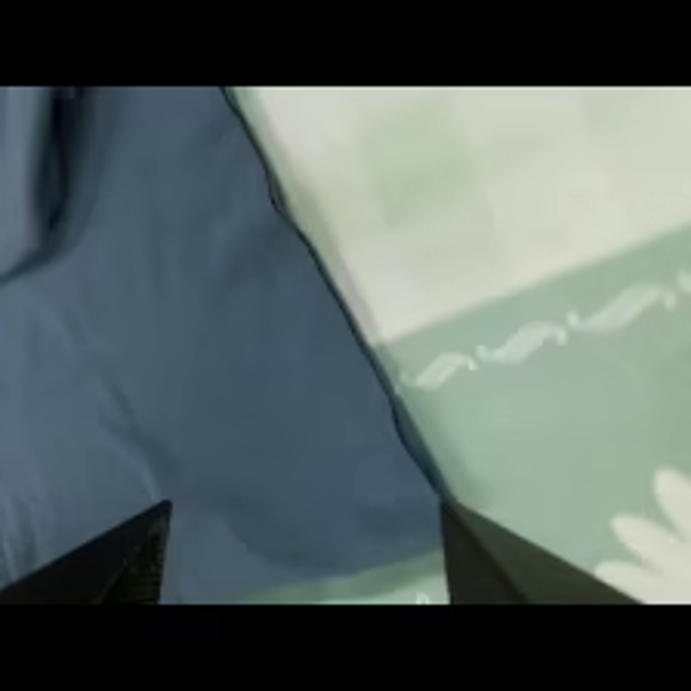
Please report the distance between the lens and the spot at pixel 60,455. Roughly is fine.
The camera is separated from the spot at pixel 60,455 by 42 cm.
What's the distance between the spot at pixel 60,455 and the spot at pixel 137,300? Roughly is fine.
The segment joining the spot at pixel 60,455 and the spot at pixel 137,300 has a length of 12 cm.
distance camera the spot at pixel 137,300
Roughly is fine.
The estimated depth of the spot at pixel 137,300 from the camera is 37 cm.
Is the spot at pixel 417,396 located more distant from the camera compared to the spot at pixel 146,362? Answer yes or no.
No.
